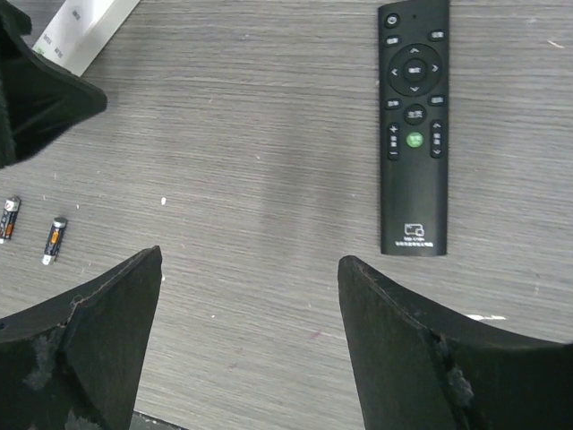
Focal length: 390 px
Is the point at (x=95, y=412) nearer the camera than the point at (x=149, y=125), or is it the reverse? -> point at (x=95, y=412)
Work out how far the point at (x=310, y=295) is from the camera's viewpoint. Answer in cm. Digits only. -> 28.0
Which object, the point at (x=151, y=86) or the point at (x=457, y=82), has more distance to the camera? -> point at (x=151, y=86)
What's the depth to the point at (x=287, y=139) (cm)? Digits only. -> 26.7
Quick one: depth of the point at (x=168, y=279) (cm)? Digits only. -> 30.2
